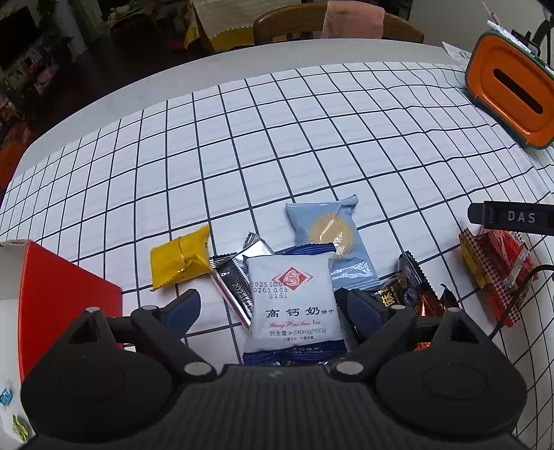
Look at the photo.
> the depth at the white biscuit packet located at <291, 305>, in cm?
15.5
> Estimate depth: the dark packet located at <405, 287>. I need it in cm.
16.1
> I'd like the distance from the camera to the pale blue packet located at <347, 231>. I need it in cm.
19.6
> Judging from the image, how far is the white biscuit packet located at <291, 305> from the red checked-edge packet located at <495, 270>, in cm?
17.3
> What depth does the camera see the wooden chair located at <289, 22> at, in cm?
45.8
> What is the distance between the camera and the silver packet located at <232, 277>, in cm?
18.0
> How far away does the yellow packet located at <180, 260> sit from the point where this was shot, in cm?
18.3
> Has the spot at pixel <425, 238> got more than 40 cm of space between it and the camera? True or false?
false
